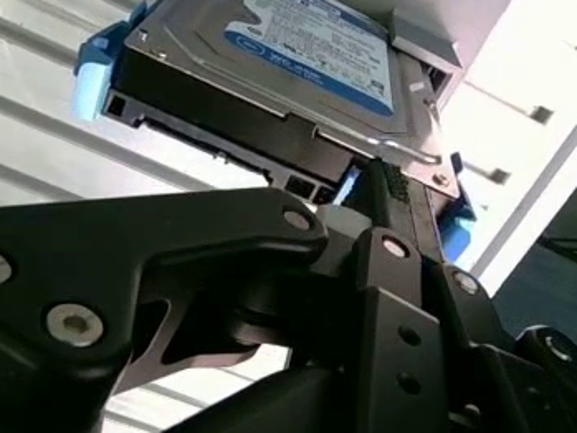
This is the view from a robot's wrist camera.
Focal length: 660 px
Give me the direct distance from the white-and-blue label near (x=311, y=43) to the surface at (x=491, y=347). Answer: It's about 15.7 cm.
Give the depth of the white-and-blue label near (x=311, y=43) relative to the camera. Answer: Somewhere near 23.3 cm.
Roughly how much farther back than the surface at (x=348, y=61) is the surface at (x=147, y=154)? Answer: By about 12.9 cm.
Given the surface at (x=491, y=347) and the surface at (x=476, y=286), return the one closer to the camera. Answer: Going with the surface at (x=491, y=347).
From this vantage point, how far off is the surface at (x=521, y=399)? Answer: 9.0 cm.
